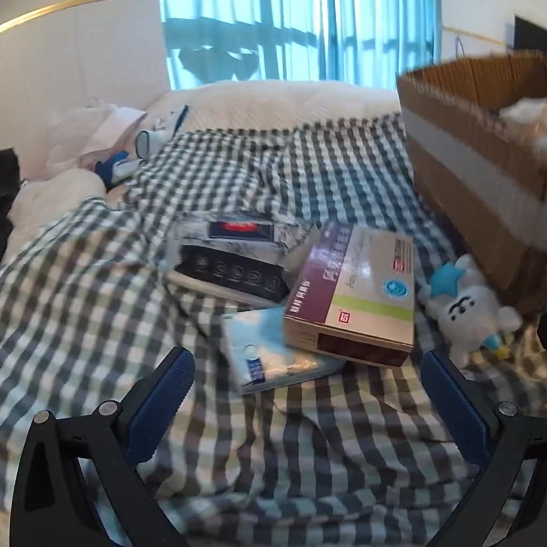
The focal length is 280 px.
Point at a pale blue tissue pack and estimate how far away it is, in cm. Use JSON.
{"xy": [272, 349], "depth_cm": 15.7}
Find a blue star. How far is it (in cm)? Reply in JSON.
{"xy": [447, 281], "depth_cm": 16.7}
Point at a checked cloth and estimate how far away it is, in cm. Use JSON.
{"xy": [93, 287], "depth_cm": 15.1}
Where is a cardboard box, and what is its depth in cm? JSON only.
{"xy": [519, 174], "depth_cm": 10.3}
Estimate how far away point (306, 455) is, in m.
0.14
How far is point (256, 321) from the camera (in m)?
0.17
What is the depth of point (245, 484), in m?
0.12
